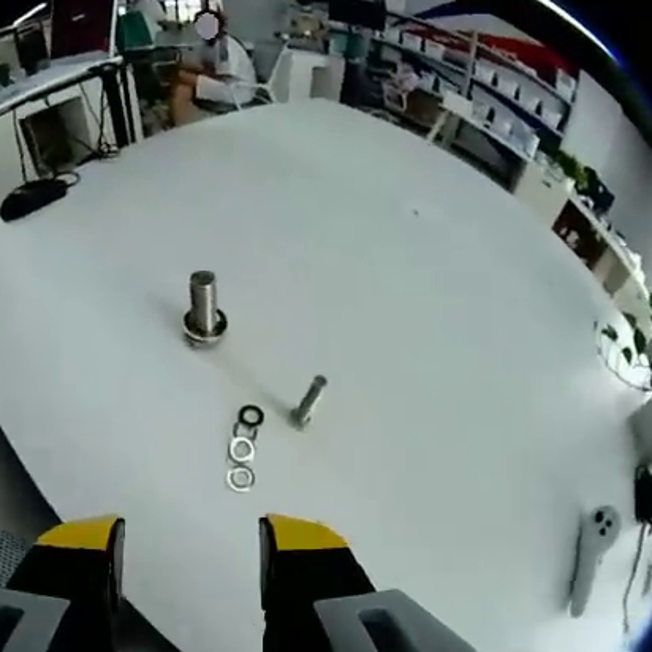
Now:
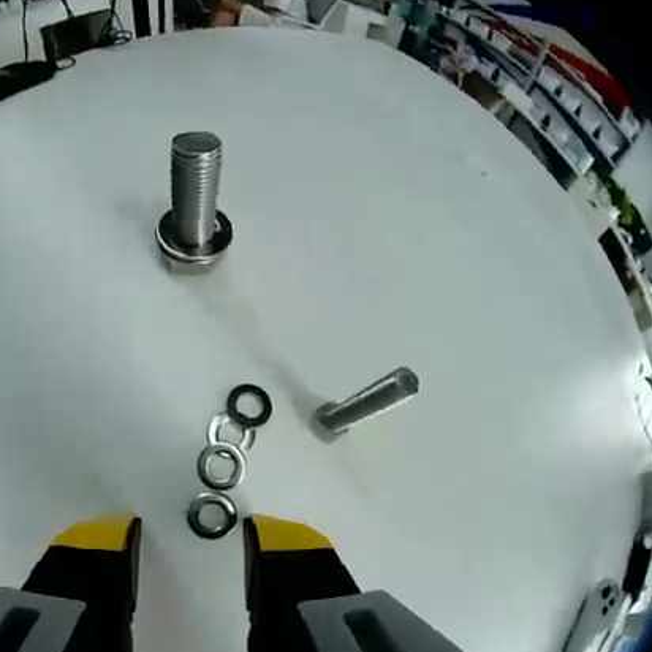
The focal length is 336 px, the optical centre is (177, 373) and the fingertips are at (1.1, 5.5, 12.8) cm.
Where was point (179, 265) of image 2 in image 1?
[198, 344]
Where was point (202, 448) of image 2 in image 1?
[228, 443]
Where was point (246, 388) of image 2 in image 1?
[247, 407]
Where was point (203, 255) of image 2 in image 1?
[212, 336]
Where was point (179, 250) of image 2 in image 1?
[198, 335]
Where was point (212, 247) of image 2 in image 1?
[217, 331]
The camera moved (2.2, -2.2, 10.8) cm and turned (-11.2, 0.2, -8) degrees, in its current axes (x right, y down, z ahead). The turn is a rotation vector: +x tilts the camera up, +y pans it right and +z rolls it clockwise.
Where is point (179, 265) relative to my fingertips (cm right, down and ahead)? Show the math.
Same point in image 1: (198, 344)
Lens distortion: small
Corrected for the turn = (198, 344) rotated by (11.2, -0.2, 8) degrees = (206, 279)
Shift in x = 206 - 179 = 27 px
Pixels from centre = 206 - 177 = 29 px
Depth = (focal length * move right - pixels from centre * move ahead) / shift = (336 * 2.2 - 29 * 10.8) / 27 = (739.2 - 313.2) / 27 = 426 / 27 = 15.8 cm
Right of the camera: about 0.1 cm
Down from the camera: about -5.3 cm
Offset = (right, down, depth) - fingertips = (0.1, -5.3, 15.8) - (1.1, 5.5, 12.8) = (-1.0, -10.8, 3.0) cm
Between the fingers? no
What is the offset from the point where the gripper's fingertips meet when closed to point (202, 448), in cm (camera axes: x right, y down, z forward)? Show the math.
Same point in image 1: (228, 443)
Lens distortion: small
Corrected for the turn = (228, 443) rotated by (11.2, -0.2, 8) degrees = (220, 383)
Shift in y = 383 - 448 = -65 px
Pixels from centre = 383 - 373 = 10 px
Depth = (focal length * move down - pixels from centre * move ahead) / shift = (336 * (-2.2) - 10 * 10.8) / (-65) = (-739.2 - 108) / (-65) = -847.2 / (-65) = 13.0 cm
Right of the camera = (x - centre x) * depth / focal length = (202 - 177) * 13.0 / 336 = 1.0 cm
Down from the camera = (y - centre y) * depth / focal length = (448 - 373) * 13.0 / 336 = 2.9 cm
Offset = (right, down, depth) - fingertips = (1.0, 2.9, 13.0) - (1.1, 5.5, 12.8) = (-0.1, -2.6, 0.2) cm
Between the fingers? no
